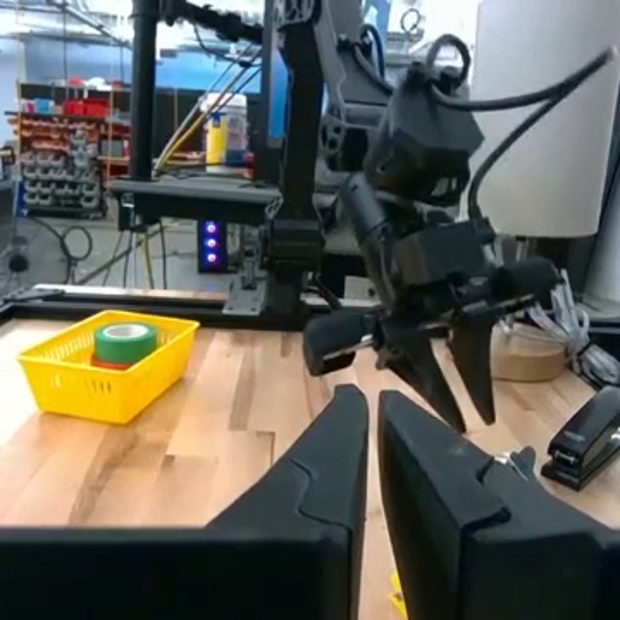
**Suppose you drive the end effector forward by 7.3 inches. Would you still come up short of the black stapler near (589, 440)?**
yes

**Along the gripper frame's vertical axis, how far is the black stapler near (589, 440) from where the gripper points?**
down by 7.2 inches

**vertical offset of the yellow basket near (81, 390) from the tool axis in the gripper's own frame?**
down by 6.5 inches

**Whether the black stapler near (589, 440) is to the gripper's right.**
yes

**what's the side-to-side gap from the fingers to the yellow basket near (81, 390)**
left by 8.5 inches

